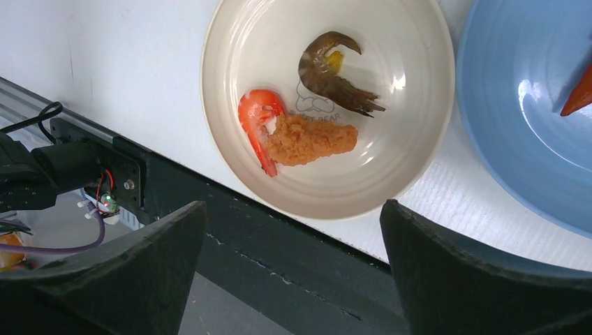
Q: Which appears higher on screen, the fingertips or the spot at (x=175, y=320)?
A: the fingertips
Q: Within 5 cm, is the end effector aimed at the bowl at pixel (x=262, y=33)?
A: yes
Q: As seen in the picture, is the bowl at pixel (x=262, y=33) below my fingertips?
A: no
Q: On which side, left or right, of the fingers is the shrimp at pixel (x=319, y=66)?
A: right
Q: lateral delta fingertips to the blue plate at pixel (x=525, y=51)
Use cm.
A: 13.3 cm right
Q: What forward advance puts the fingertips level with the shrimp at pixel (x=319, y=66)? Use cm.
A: 12.2 cm
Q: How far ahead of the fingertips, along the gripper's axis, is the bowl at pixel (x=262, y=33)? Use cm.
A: 16.0 cm
